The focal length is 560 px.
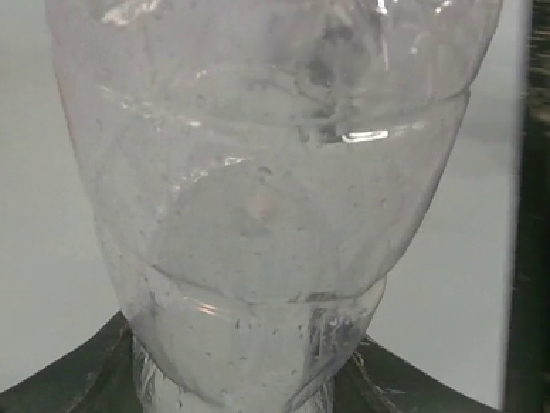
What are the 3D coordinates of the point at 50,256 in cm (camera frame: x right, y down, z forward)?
(-16.5, 3.6, 39.5)

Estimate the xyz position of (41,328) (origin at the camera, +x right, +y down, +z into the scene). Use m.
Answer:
(-0.155, 0.081, 0.354)

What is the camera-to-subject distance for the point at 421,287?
1.199ft

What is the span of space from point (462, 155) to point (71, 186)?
312 millimetres

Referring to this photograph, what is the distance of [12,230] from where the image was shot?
0.413 m

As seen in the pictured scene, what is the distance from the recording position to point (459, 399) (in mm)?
81

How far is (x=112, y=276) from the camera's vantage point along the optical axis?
38.2cm

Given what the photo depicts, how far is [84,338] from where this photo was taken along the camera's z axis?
1.143ft

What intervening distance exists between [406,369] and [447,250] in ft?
1.002

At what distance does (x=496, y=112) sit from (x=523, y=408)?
0.256 meters

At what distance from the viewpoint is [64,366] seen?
0.305 feet

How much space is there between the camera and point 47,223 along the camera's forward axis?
41.6 cm

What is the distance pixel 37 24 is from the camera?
2.006 feet

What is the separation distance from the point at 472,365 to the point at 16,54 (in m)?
0.525

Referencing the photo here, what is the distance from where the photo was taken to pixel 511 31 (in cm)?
55.2

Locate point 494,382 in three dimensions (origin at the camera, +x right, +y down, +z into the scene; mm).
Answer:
(127, 102, 321)
